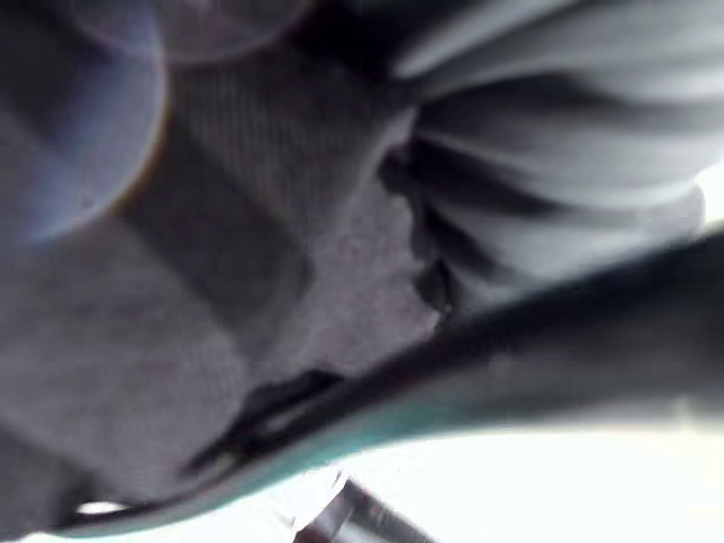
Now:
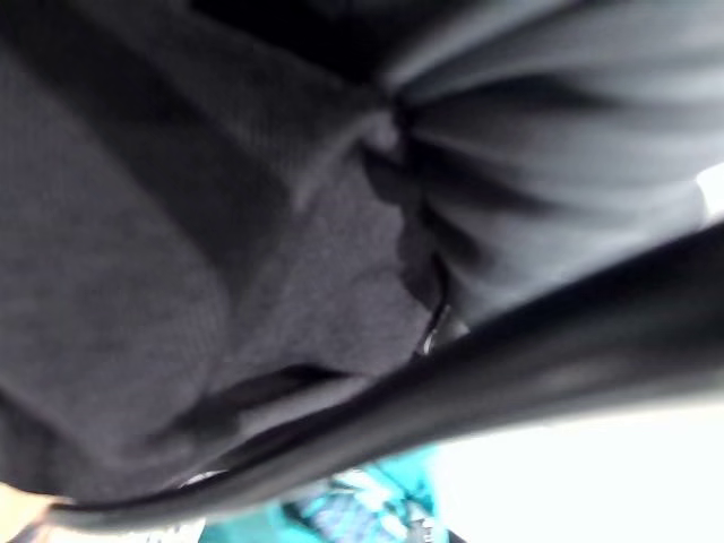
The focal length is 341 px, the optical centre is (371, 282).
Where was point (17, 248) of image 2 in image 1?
out of view
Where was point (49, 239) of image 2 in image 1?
out of view
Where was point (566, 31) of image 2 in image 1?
on the gripper
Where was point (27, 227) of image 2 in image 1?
out of view
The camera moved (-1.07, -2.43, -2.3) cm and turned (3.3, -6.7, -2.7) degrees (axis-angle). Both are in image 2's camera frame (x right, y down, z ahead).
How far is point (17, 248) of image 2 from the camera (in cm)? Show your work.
Same point in image 1: out of view, so can't triangulate
Depth by eye ≈ 6.1 cm
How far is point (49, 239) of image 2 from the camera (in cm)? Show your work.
Same point in image 1: out of view, so can't triangulate
Depth by eye ≈ 6.1 cm
